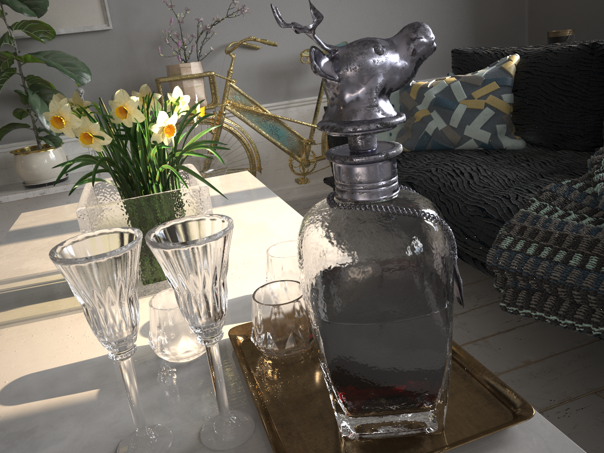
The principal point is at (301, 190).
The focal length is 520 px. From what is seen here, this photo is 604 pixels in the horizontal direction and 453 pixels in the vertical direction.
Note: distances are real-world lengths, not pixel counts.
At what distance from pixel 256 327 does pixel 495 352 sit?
3.45 ft

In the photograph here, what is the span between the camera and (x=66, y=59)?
8.02 ft

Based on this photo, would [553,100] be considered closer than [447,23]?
Yes

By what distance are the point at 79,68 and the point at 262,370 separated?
7.28ft

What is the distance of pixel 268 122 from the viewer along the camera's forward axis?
2859 mm

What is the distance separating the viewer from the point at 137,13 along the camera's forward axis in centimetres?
272

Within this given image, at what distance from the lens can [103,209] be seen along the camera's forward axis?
0.83 meters

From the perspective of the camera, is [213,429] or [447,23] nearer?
[213,429]

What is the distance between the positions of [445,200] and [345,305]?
133 centimetres

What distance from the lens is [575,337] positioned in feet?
4.87

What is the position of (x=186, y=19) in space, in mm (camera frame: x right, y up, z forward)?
(-618, 917, 2797)

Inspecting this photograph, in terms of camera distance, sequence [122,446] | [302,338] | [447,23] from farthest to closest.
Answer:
[447,23] > [302,338] > [122,446]

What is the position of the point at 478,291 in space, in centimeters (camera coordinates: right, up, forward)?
(61, -35, 181)

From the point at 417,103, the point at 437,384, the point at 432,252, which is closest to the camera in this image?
the point at 432,252

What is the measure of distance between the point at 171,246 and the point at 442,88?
1858mm

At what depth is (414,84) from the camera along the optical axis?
2.20 meters

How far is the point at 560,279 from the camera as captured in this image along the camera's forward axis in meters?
1.15

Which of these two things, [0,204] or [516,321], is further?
[0,204]

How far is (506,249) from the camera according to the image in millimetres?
1309

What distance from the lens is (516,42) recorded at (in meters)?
3.47

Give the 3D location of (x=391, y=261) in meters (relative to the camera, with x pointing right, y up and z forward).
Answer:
(0.07, -0.06, 0.43)

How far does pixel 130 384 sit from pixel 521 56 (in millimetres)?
2041

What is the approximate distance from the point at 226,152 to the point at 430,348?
2.64 m
